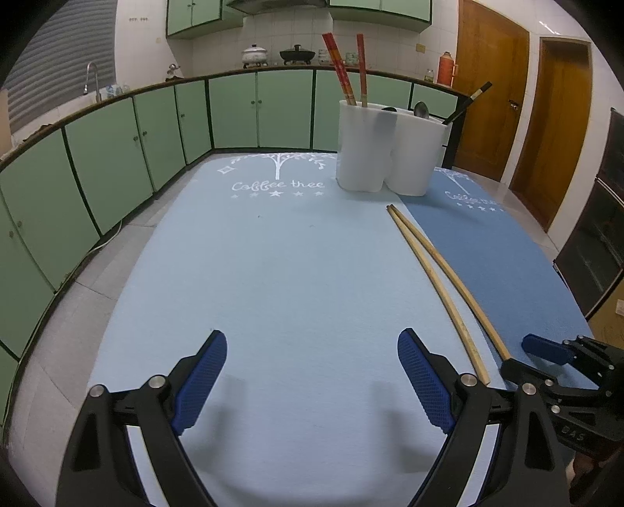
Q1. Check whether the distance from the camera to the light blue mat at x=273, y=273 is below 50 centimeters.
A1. yes

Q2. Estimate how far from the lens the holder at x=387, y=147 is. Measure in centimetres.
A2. 28.0 centimeters

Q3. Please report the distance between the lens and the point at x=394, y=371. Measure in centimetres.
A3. 14.6 centimeters

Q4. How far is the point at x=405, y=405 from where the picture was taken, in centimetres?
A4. 12.7 centimeters

